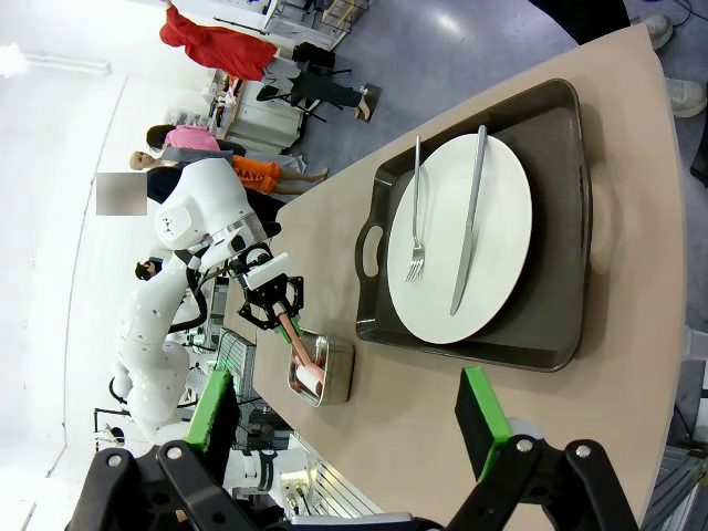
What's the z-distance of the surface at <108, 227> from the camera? I'd estimate 3.970 m.
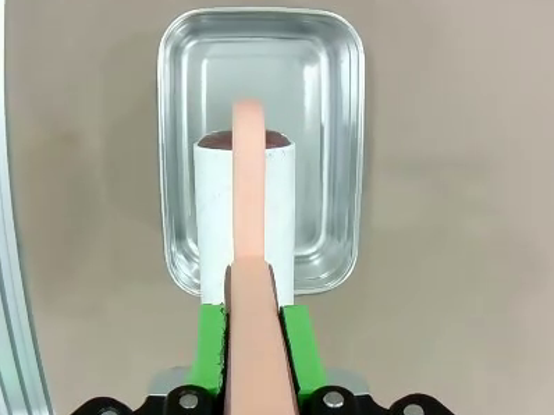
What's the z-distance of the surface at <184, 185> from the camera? I'd estimate 0.332 m.
